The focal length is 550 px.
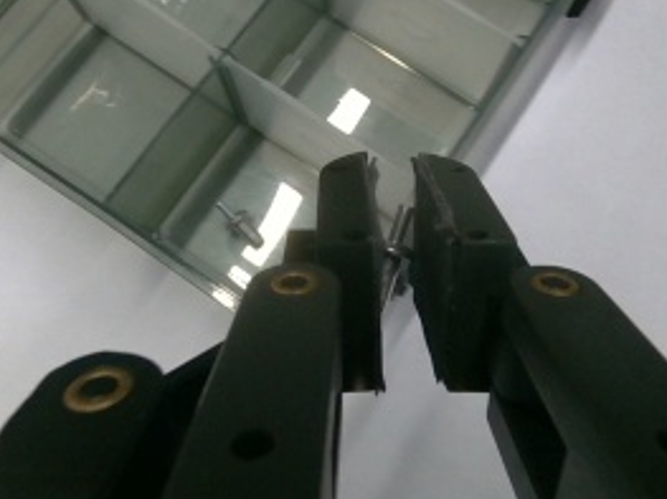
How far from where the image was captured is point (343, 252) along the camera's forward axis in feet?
0.25

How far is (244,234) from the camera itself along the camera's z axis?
17.3 cm

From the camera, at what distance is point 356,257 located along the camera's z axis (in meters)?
0.08

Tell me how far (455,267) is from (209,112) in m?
0.10

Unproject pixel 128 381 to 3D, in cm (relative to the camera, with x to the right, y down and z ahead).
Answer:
(-2.1, 1.4, 5.8)

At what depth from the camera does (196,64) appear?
0.16 meters

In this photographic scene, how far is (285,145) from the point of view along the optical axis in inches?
6.90

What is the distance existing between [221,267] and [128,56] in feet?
0.26

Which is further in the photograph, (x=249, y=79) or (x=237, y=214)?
(x=237, y=214)

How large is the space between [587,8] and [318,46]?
0.320 feet

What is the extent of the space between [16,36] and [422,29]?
0.13 meters

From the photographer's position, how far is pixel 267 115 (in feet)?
0.52

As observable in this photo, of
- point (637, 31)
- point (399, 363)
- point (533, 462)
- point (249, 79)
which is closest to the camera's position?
point (533, 462)

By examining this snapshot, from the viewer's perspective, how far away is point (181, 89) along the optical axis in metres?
0.18

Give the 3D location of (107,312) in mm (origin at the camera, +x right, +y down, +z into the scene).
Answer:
(-68, 19, 170)

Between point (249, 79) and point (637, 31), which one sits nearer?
point (249, 79)

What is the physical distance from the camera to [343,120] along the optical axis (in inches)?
7.15
